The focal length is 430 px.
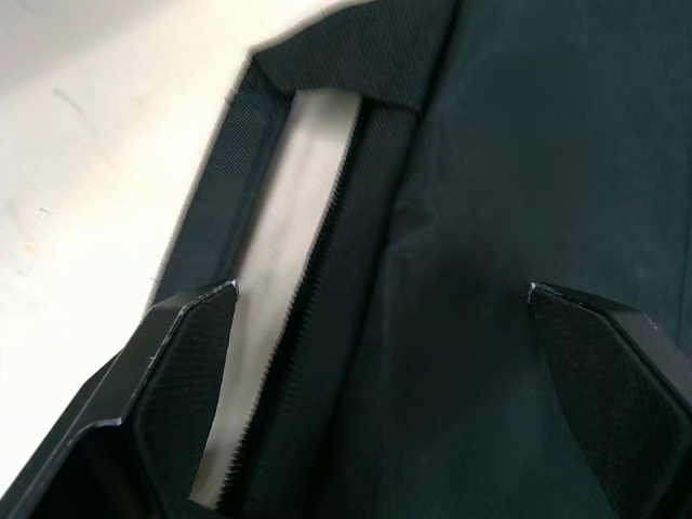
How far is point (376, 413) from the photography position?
97 millimetres

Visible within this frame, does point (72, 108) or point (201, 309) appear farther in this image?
point (72, 108)

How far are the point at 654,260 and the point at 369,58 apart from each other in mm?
91

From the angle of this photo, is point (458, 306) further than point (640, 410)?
Yes

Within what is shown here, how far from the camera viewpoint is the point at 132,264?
112 mm

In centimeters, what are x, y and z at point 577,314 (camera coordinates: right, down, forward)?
(4.5, 1.1, 8.2)

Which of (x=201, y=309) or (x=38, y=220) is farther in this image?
(x=38, y=220)

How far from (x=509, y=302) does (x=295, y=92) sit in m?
0.08

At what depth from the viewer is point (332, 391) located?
96mm

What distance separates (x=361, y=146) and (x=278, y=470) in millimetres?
79

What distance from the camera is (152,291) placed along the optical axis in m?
0.11

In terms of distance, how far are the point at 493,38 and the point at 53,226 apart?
128 millimetres

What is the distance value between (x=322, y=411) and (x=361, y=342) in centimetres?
1.8

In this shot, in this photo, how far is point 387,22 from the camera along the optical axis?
0.11 meters

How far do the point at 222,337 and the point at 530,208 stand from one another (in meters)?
0.08

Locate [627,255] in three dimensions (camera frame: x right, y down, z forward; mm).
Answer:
(74, -1, 110)

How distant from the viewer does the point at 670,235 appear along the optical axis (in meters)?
0.11

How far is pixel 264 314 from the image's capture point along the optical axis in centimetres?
10.8

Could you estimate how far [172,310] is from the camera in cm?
7.4

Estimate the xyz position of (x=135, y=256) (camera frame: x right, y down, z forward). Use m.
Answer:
(-0.056, -0.001, 0.112)

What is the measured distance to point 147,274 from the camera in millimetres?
111
